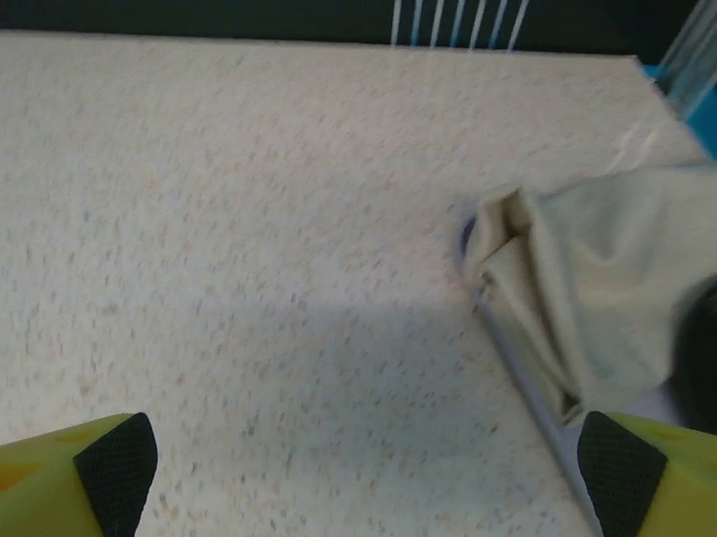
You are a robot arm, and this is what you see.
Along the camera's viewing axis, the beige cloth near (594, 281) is 0.214 m out.
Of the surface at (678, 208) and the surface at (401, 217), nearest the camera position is the surface at (678, 208).
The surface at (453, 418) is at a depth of 0.206 m.
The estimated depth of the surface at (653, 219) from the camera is 0.222 m.
